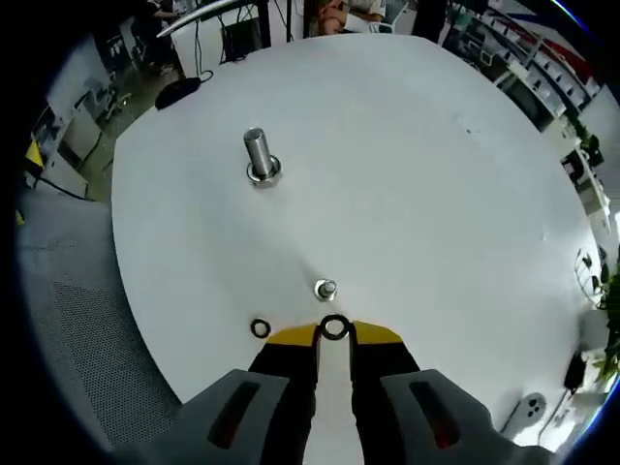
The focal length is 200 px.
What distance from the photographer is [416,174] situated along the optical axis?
226 mm

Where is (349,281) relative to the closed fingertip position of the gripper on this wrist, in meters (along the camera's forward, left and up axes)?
(0.056, -0.012, 0.012)

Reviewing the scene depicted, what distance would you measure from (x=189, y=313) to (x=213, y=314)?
0.098ft

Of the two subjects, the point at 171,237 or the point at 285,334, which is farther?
the point at 171,237

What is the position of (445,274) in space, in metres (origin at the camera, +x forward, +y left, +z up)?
(0.190, -0.130, -0.044)

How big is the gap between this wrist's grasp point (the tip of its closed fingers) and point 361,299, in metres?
0.056

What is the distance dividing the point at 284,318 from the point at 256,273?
0.048m

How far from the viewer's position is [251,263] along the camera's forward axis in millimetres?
183

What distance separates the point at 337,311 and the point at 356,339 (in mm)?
85

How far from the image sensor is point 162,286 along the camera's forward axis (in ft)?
0.548

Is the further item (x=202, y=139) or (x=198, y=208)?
(x=202, y=139)

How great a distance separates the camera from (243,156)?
0.221m

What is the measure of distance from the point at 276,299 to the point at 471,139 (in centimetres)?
39.2

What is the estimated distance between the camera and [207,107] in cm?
25.6

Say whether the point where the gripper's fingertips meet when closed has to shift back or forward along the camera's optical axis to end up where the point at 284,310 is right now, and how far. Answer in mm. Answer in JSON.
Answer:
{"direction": "forward", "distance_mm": 44}

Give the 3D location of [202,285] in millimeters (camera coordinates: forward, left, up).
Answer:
(173, 119, -51)

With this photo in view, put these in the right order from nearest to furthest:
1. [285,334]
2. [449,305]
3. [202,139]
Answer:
[285,334], [449,305], [202,139]

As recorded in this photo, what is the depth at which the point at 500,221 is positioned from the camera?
21.7cm

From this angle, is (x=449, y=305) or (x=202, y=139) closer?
(x=449, y=305)

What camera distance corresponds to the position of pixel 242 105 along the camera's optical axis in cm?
25.6

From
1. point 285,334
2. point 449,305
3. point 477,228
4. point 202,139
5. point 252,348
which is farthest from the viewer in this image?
point 202,139

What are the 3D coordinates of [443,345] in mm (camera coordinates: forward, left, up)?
(166, -126, -118)

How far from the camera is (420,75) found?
33.0 centimetres

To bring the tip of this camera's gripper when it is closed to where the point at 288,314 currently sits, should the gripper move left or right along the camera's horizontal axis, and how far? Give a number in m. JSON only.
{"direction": "left", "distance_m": 0.043}

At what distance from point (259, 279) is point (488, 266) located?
0.268 metres

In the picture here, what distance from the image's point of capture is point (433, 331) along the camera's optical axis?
170 mm

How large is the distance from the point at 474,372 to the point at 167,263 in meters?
0.380
